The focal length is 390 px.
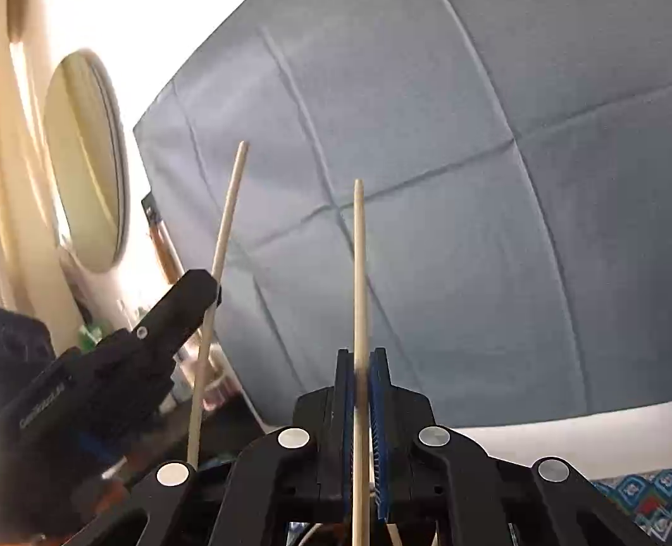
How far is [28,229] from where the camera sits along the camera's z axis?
0.939 meters

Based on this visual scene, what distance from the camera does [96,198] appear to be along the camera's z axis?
796mm

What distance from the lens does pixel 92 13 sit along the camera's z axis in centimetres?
61.7

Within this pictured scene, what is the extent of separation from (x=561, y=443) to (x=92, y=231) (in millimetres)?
1075

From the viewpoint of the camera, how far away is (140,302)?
0.834m

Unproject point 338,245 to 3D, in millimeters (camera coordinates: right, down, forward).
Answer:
(3, -32, 453)

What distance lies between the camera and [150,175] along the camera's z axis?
2.111 feet

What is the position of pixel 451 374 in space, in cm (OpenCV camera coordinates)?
(13.4, 11.9, 43.1)

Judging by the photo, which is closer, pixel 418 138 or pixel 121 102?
pixel 418 138

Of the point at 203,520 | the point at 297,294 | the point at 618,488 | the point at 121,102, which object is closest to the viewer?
the point at 203,520

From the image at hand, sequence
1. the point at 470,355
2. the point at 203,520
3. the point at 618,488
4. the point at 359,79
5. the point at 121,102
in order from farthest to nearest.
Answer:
1. the point at 121,102
2. the point at 470,355
3. the point at 359,79
4. the point at 618,488
5. the point at 203,520

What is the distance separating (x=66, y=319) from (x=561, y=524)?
1.279m

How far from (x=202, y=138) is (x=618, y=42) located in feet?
1.748

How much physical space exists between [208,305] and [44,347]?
0.431 feet

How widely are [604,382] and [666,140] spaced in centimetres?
24.8

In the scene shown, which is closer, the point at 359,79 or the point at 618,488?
the point at 618,488

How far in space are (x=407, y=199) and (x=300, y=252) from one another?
16.7cm

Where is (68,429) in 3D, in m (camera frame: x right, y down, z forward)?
(-0.106, 0.062, 0.118)

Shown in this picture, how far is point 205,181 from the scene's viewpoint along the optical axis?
55.8cm

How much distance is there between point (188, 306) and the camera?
0.164m

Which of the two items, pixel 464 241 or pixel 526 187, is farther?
pixel 464 241

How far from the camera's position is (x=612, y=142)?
0.252 m

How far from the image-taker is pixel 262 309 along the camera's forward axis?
1.905 ft
